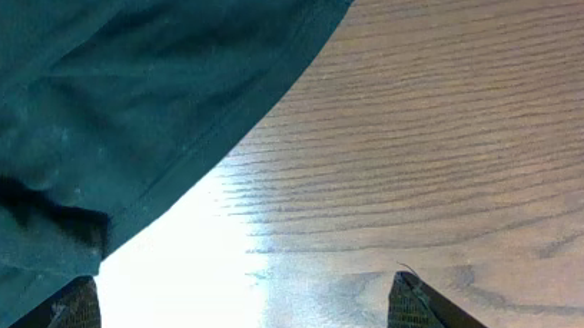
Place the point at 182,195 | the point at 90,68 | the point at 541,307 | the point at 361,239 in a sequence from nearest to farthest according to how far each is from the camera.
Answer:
the point at 90,68 → the point at 182,195 → the point at 361,239 → the point at 541,307

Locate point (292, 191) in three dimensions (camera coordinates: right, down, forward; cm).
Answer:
(0.0, 1.6, 28.1)

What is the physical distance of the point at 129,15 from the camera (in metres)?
0.240

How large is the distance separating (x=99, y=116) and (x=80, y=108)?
12mm

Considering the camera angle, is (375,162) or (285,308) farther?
(285,308)

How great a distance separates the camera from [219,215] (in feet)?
0.919

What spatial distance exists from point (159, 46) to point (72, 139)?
75mm

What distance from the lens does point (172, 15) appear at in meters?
0.243

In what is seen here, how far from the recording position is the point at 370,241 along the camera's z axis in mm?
295

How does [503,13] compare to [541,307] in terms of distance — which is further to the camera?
[541,307]

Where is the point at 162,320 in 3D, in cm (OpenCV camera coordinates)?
(-8.4, 10.1, 29.8)

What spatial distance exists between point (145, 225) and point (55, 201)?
56mm

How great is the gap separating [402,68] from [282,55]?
0.068 metres

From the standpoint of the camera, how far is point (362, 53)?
0.857ft

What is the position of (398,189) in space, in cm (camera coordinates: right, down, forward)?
(6.3, 1.5, 28.7)

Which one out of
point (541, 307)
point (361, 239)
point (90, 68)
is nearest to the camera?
point (90, 68)

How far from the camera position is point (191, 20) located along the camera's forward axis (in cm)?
24.5

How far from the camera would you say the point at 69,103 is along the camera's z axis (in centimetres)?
25.1

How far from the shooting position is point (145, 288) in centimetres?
29.0

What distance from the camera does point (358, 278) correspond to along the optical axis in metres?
0.302

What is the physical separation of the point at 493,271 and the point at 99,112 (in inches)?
10.25

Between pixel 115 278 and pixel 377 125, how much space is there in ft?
0.610

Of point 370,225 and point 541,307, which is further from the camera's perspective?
point 541,307
